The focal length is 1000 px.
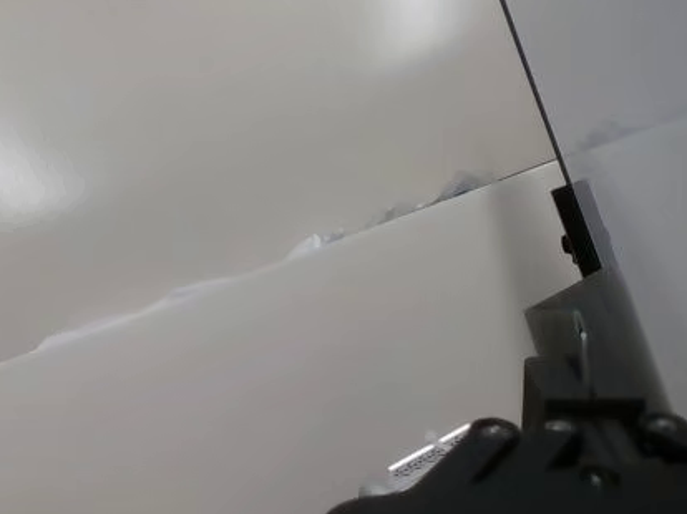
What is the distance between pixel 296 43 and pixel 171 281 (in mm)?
335

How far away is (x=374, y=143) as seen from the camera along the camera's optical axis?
3.949 ft

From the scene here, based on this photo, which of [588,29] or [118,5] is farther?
[118,5]

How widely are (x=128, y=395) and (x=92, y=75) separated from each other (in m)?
0.459

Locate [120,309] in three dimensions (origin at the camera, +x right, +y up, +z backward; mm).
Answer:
(-279, -65, -1254)

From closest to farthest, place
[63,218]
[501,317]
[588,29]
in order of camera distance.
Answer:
[588,29] < [501,317] < [63,218]

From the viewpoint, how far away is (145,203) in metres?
1.268

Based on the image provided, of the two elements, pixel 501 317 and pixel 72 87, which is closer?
pixel 501 317

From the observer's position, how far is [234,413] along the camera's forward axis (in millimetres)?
1057

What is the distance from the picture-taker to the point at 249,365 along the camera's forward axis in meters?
1.061

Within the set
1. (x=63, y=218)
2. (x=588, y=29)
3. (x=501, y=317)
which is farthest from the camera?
(x=63, y=218)

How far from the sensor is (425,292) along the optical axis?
1.016 m

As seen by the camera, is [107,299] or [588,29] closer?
[588,29]

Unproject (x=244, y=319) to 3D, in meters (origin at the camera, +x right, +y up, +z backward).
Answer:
(-0.105, -0.066, -1.071)

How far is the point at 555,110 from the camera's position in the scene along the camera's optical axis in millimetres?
740

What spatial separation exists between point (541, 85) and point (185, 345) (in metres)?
0.511

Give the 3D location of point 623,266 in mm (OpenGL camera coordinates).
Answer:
(189, -6, -686)

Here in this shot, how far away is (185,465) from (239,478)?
0.063 metres

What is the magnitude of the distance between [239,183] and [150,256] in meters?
0.147

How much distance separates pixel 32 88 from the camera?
4.377 feet

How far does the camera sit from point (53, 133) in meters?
1.316

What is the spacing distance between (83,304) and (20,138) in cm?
24.6

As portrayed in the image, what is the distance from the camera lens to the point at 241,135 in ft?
4.099
